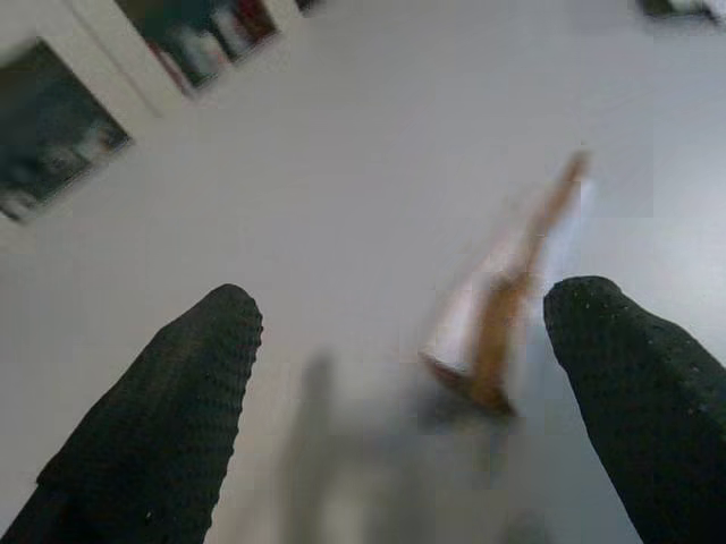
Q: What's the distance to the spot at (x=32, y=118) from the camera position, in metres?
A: 0.787
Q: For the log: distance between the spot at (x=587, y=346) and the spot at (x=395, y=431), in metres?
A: 0.080
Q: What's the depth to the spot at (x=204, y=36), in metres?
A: 0.896
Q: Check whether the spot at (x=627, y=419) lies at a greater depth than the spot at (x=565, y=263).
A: Nope.
